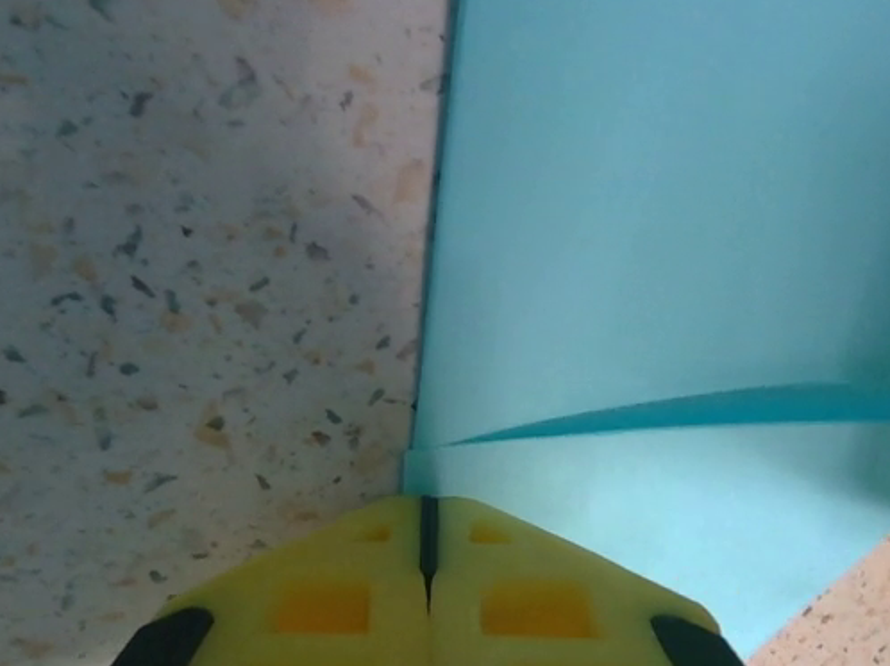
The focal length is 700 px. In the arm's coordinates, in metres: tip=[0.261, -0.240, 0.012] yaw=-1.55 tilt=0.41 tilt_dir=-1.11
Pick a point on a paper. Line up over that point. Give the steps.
Paper: at (717, 190)
Spot straight below the gripper: (423, 522)
Error right in the image ≈ 0.043 m
Error up in the image ≈ 0.043 m
Image right, in the arm's axes = (cos(yaw), sin(yaw)) = (cos(-1.55), sin(-1.55)) = (0.021, -1.000)
Image up, in the arm's axes = (-sin(yaw), cos(yaw)) = (1.000, 0.021)
Move = error right · image right + error up · image up = 0.043 · (0.021, -1.000) + 0.043 · (1.000, 0.021) = (0.044, -0.042) m
Goal = tip + move = (0.261, -0.240) + (0.044, -0.042) = (0.305, -0.282) m
Distance to move = √(0.044² + (-0.042)²) = 0.061 m
Already lined up (within 0.02 m)? 0.061 ≥ 0.02, so no
